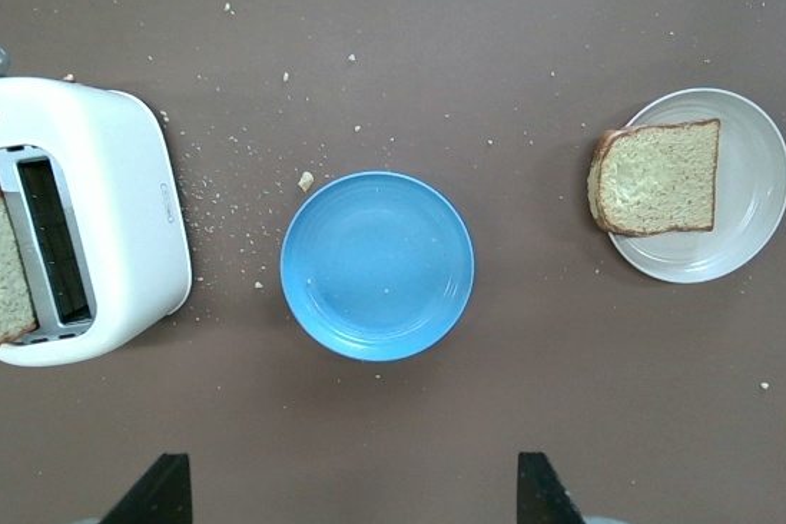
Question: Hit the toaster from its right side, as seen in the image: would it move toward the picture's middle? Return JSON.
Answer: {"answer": "no"}

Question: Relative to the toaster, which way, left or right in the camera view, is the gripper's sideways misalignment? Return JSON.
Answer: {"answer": "right"}

